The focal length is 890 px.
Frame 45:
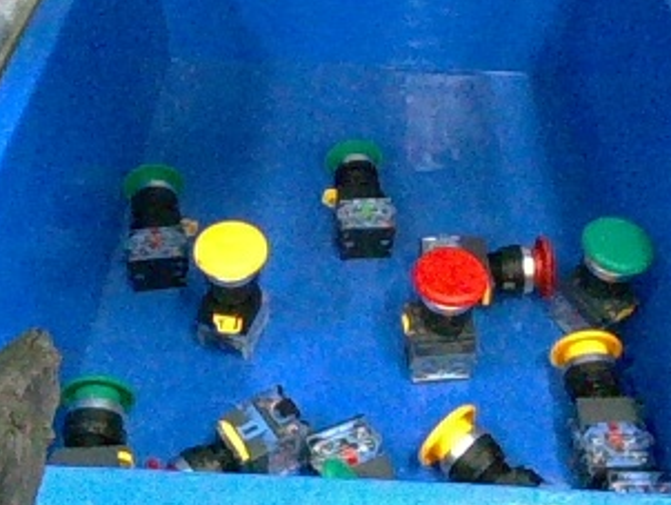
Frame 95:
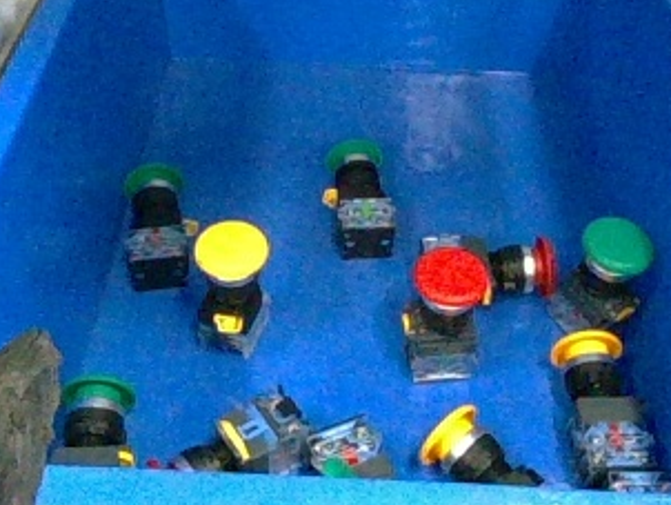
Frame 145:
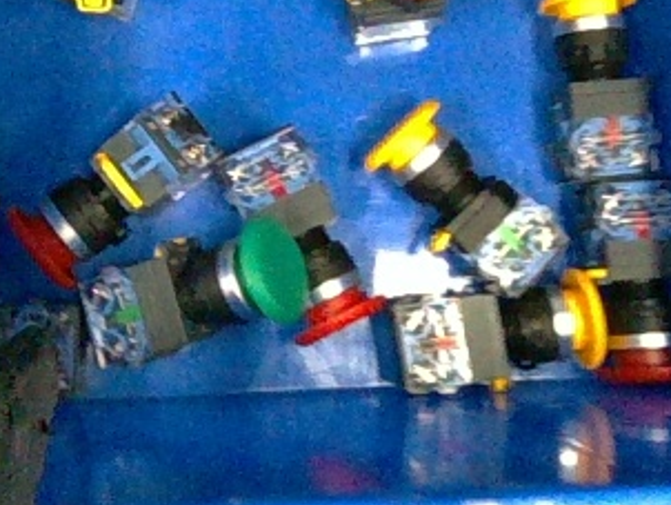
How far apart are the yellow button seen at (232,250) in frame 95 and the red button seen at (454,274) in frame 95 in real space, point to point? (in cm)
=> 11.8 centimetres.
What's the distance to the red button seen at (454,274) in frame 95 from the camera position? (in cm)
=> 46.9 centimetres.
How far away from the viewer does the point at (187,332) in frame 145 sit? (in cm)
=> 31.5 centimetres.
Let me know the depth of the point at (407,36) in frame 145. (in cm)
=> 35.8 centimetres.
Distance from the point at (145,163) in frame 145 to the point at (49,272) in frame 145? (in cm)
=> 5.2 centimetres.
